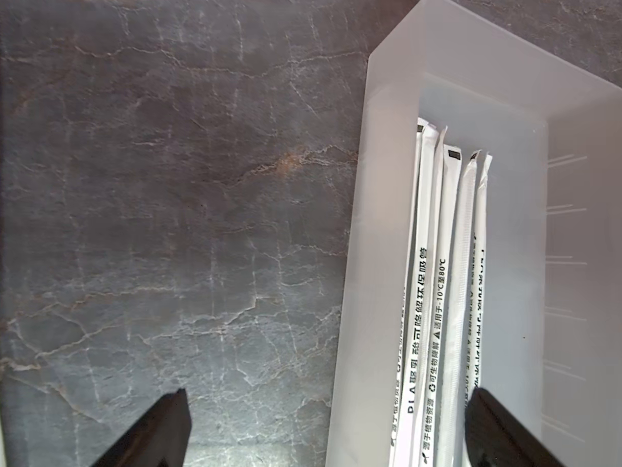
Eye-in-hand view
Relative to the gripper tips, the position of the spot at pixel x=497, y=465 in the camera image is lower.
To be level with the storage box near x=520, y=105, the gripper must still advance 8.2 in.
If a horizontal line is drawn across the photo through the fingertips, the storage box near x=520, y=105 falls above it.
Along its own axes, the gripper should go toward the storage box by 5.9 in to the right and 1.5 in up.
